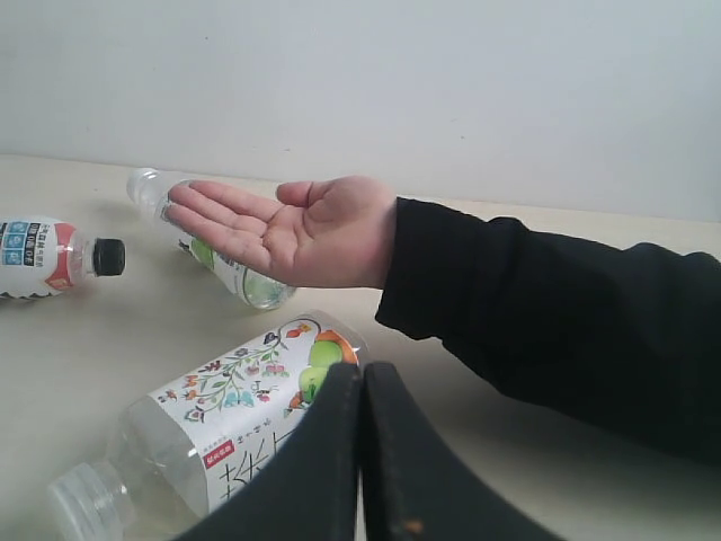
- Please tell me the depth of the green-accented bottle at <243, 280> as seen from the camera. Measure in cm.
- 41.7 cm
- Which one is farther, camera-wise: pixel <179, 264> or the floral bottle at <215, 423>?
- pixel <179, 264>
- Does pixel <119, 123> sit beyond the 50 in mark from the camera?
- nope
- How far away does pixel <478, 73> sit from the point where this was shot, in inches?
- 23.6 in
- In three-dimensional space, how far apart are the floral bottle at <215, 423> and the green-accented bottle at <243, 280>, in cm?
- 17.6 cm
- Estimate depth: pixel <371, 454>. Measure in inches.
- 3.7 in
